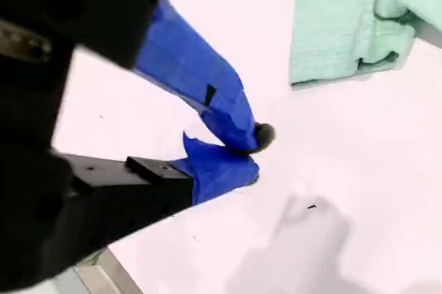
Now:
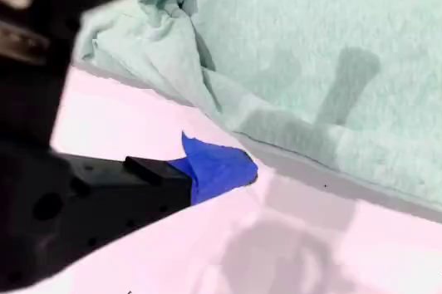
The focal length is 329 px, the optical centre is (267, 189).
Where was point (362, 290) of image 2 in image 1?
out of view
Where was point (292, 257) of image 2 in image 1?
out of view
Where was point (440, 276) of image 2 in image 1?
out of view
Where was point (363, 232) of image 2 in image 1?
out of view
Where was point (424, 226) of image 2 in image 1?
out of view
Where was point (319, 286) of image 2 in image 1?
out of view
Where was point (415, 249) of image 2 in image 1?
out of view
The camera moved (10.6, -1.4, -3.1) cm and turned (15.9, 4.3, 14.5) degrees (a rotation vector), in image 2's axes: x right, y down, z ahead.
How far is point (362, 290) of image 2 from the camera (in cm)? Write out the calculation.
Same point in image 1: out of view, so can't triangulate
Depth by eye ≈ 12.7 cm
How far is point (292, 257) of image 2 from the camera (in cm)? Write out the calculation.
Same point in image 1: out of view, so can't triangulate
Depth by eye ≈ 14.6 cm
